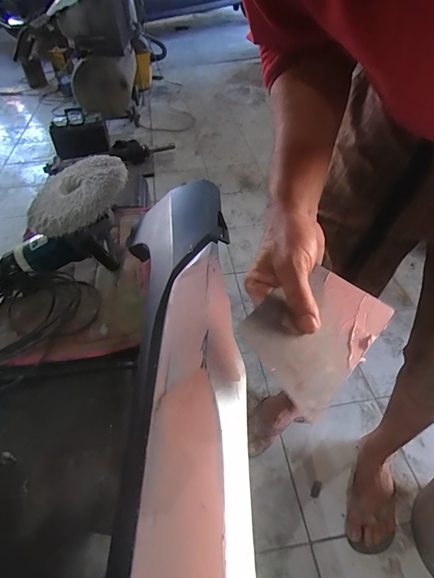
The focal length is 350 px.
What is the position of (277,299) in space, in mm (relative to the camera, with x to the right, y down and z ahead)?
(56, 10, 328)

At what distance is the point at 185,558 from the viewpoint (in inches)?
9.96

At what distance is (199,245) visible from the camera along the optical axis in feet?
1.615

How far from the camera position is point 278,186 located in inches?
13.66

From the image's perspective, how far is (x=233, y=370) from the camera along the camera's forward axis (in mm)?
364

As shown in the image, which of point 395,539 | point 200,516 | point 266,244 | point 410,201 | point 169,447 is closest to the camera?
point 200,516

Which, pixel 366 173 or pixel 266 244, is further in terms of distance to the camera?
pixel 366 173

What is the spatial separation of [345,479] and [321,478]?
2.32 inches

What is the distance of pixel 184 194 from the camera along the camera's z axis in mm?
608

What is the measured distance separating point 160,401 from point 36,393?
0.448m

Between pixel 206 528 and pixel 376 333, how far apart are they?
217 mm

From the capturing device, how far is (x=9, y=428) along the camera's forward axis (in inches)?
24.52

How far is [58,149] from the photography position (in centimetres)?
241.6

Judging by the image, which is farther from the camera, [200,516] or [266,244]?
[266,244]

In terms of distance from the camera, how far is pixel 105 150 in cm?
243.9

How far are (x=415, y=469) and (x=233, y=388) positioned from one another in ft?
2.762

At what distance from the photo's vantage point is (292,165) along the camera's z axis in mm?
350

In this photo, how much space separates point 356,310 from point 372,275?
0.318 m

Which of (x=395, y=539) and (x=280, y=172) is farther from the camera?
(x=395, y=539)

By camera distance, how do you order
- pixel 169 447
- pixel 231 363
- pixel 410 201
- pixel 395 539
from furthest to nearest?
pixel 395 539 → pixel 410 201 → pixel 231 363 → pixel 169 447

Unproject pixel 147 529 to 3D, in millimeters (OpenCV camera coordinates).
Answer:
(-52, 181, 266)

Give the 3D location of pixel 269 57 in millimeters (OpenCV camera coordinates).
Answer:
(56, -247, 379)

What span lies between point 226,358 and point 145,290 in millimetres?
459
